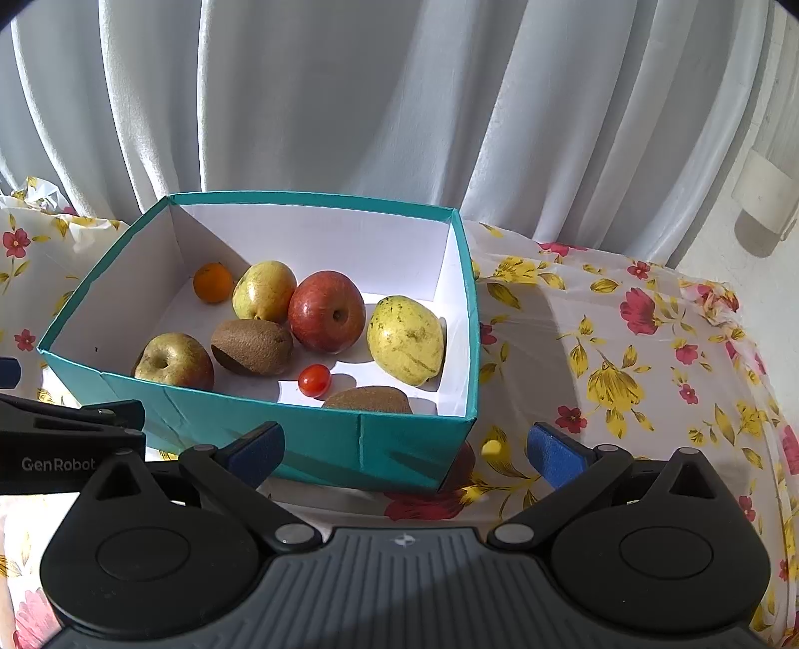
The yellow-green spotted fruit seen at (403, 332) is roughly 63 millimetres across.
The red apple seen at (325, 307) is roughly 64 millimetres across.
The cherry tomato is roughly 28 millimetres across.
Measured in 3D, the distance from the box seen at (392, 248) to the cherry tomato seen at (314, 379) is 141 millimetres.
